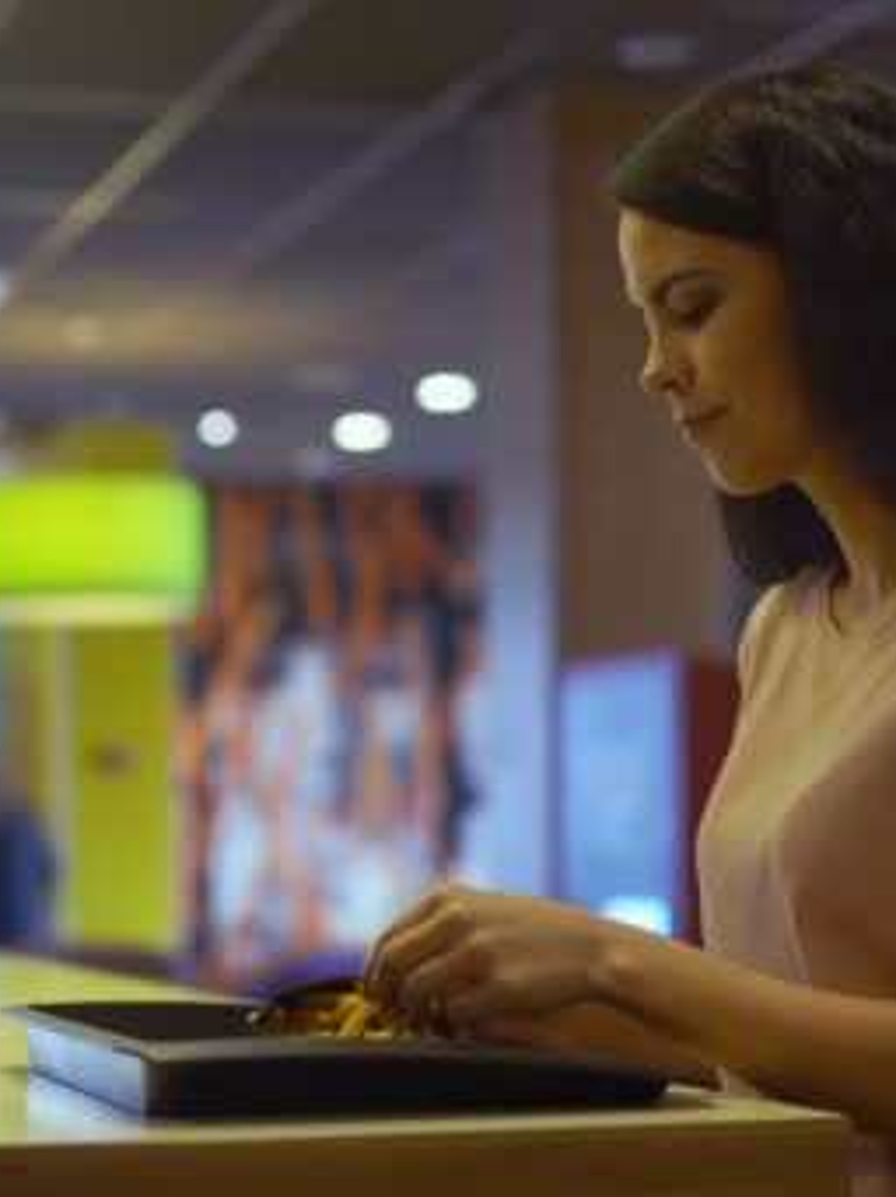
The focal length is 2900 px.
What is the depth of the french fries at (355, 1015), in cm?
131.0
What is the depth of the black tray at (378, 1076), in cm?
112.9
